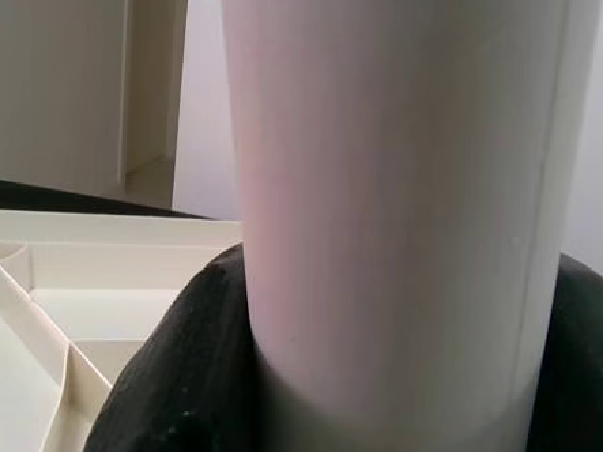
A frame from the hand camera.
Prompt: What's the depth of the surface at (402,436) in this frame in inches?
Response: Approximately 2.4 in.

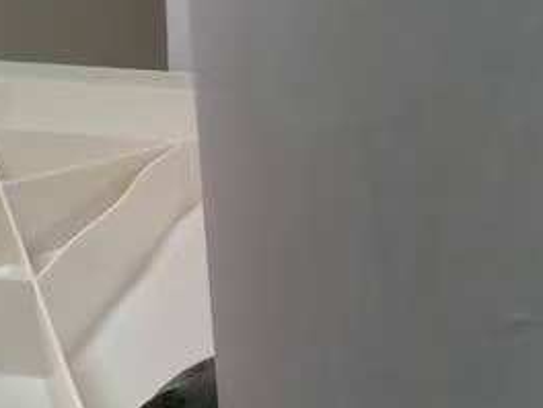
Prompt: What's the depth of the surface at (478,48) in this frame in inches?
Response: Approximately 2.0 in.

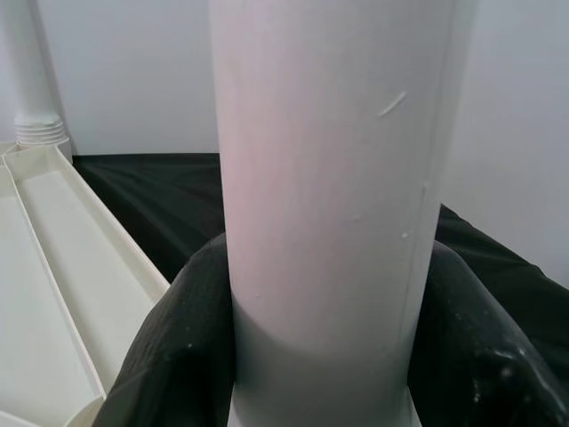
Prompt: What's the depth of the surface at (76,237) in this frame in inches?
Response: Approximately 13.4 in.

